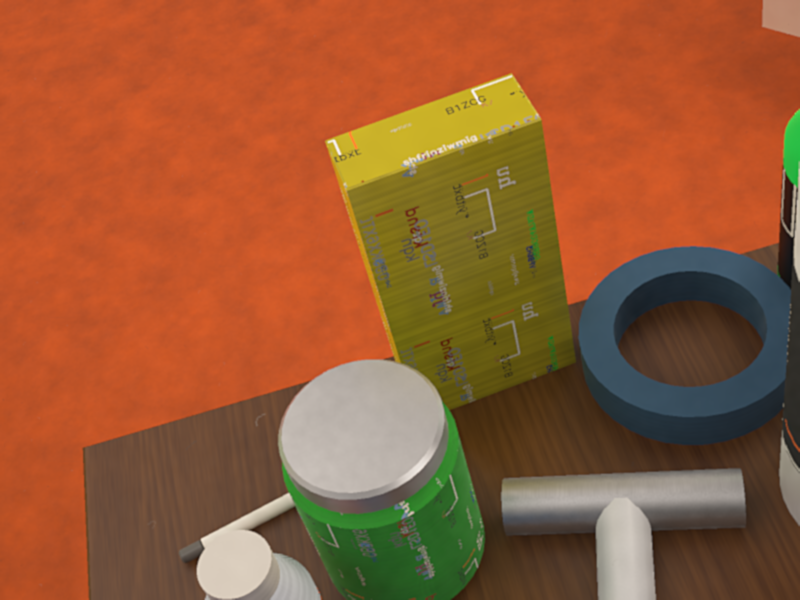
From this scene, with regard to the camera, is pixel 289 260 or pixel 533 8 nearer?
pixel 289 260

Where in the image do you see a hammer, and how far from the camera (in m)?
(624, 516), 0.557 m

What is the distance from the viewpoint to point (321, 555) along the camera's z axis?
556 millimetres

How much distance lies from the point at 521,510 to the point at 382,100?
1.383 metres

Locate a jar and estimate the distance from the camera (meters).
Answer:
[382, 483], 0.497 meters

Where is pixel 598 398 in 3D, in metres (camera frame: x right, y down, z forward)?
(0.101, 0.050, 0.626)

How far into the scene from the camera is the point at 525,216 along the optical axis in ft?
1.846

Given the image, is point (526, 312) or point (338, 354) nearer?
point (526, 312)

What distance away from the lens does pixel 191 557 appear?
0.612 metres

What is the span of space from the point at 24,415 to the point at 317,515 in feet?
3.892

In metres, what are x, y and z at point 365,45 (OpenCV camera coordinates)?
(-0.056, -0.414, 1.992)

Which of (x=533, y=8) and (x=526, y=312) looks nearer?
(x=526, y=312)

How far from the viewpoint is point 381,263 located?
556 mm

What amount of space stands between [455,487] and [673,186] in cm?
120.0

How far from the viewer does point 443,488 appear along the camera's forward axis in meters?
0.516

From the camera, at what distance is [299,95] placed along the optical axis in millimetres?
1940

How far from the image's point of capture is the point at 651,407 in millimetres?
594

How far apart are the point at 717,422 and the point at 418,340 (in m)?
0.149

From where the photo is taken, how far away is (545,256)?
586 millimetres
